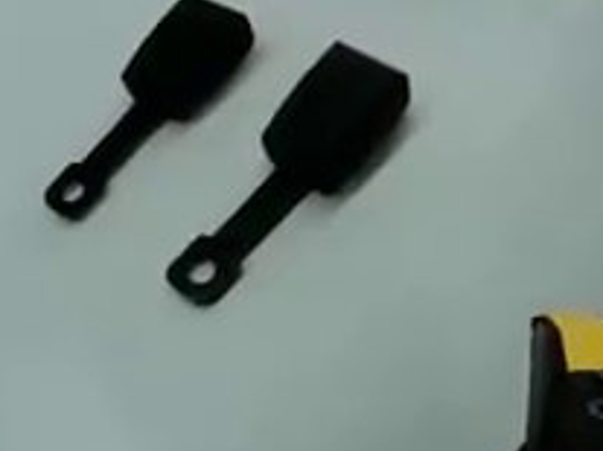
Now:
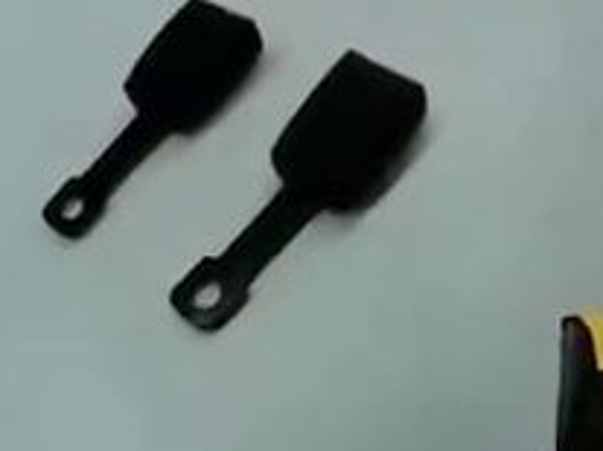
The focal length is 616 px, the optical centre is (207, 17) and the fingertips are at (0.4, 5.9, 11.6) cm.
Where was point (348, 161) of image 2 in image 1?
[335, 146]
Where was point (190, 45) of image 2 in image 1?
[185, 38]
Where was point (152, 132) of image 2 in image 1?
[149, 120]
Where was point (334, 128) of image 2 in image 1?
[322, 114]
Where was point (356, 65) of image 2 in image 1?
[343, 55]
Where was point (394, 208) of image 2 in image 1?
[380, 191]
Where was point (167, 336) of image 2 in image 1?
[162, 312]
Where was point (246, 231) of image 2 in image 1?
[239, 211]
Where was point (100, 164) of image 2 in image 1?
[99, 150]
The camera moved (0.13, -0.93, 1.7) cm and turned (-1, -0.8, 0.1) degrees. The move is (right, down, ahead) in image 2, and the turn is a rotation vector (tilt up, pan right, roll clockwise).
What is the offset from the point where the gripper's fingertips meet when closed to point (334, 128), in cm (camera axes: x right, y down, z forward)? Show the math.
Match in image 1: (322, 114)
Lens distortion: small
With the camera's turn undone = (322, 114) rotated by (1, 0.8, -0.1) degrees = (331, 103)
Disparity in y = 103 - 128 = -25 px
Pixels from centre = 103 - 17 = 86 px
Depth = (focal length × move down - pixels from centre × move ahead) / disparity = (616 × (-0.93) - 86 × 1.7) / (-25) = (-572.88 - 146.2) / (-25) = -719.08 / (-25) = 28.8 cm
Right of the camera ≈ 6.1 cm
Down from the camera ≈ 5.3 cm
From the fingertips = (right, down, depth) - fingertips = (6.1, 5.3, 28.8) - (0.4, 5.9, 11.6) = (5.7, -0.6, 17.2) cm
Is that point where the fingertips would close? no
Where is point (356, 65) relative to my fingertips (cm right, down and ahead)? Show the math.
Match in image 1: (343, 55)
Lens distortion: small
With the camera's turn undone = (343, 55) rotated by (1, 0.8, -0.1) degrees = (352, 44)
Disparity in y = 44 - 65 = -21 px
Pixels from centre = 44 - 17 = 27 px
Depth = (focal length × move down - pixels from centre × move ahead) / disparity = (616 × (-0.93) - 27 × 1.7) / (-21) = (-572.88 - 45.9) / (-21) = -618.78 / (-21) = 29.5 cm
Right of the camera ≈ 7.3 cm
Down from the camera ≈ 2.3 cm
From the fingertips = (right, down, depth) - fingertips = (7.3, 2.3, 29.5) - (0.4, 5.9, 11.6) = (6.9, -3.6, 17.9) cm
Is that point where the fingertips would close? no
